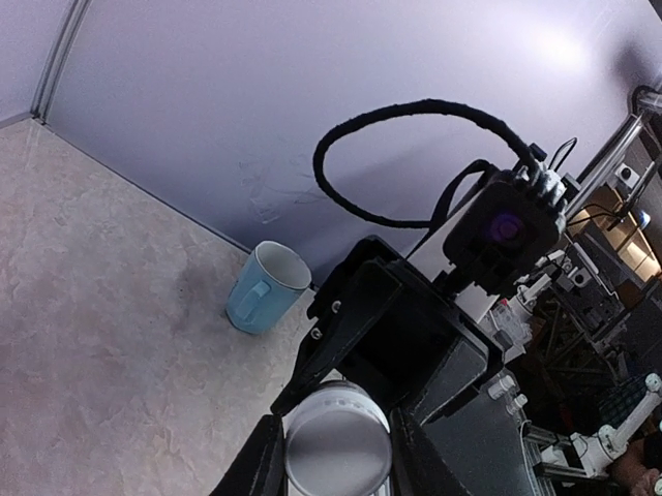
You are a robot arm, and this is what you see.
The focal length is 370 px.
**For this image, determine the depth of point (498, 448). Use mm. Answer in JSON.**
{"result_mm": 608}

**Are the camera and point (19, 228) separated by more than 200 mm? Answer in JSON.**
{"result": true}

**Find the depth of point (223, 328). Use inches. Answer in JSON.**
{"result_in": 18}

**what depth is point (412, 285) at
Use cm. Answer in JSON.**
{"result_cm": 17}

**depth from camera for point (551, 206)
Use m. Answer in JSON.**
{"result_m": 0.12}

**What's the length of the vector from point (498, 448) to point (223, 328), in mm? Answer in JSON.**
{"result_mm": 581}

